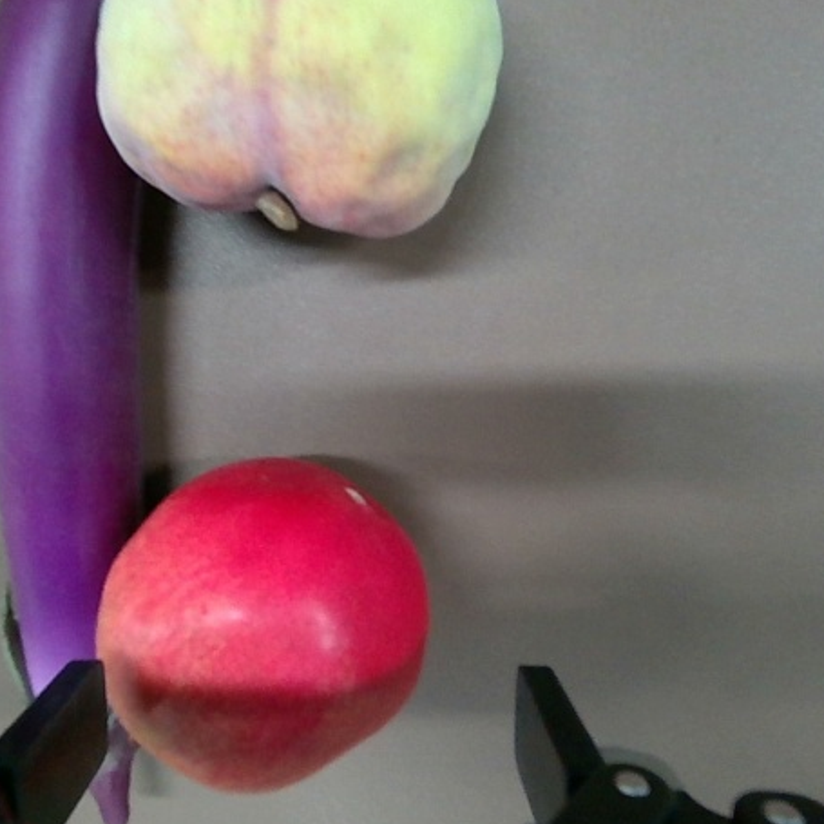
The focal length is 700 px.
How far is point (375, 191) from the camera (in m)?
0.131
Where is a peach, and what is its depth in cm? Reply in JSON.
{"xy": [299, 98], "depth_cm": 12.1}
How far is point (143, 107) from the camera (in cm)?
12.6
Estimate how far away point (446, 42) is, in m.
0.121
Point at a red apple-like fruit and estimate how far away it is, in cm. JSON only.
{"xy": [263, 613], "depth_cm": 14.7}
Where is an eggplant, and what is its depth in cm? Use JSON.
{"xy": [53, 352], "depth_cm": 16.8}
